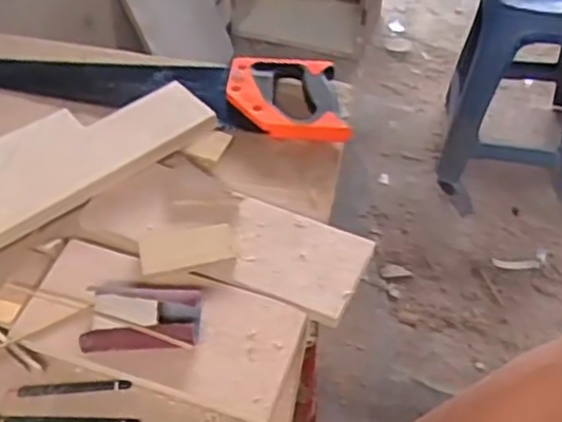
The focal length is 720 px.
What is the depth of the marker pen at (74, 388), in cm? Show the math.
Edge pixels: (16, 391), (132, 384)
Real span across the view: about 10.2 cm
Apparent span = sqrt((132 - 16)^2 + (391 - 384)^2) = 116 px
Depth = focal length * real span / apparent span = 720 * 10.2 / 116 = 63.3 cm
